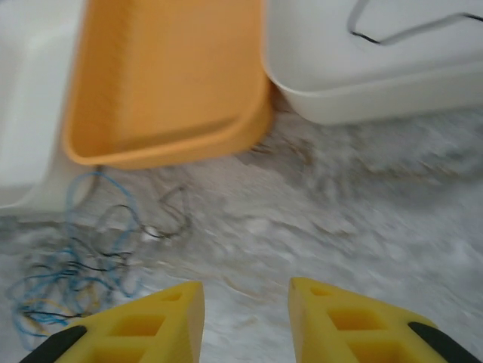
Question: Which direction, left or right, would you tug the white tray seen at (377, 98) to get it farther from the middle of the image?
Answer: Right.

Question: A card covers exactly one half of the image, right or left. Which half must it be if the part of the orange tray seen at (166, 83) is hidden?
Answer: Left.

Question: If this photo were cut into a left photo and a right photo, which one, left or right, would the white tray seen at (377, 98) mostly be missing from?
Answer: Left.

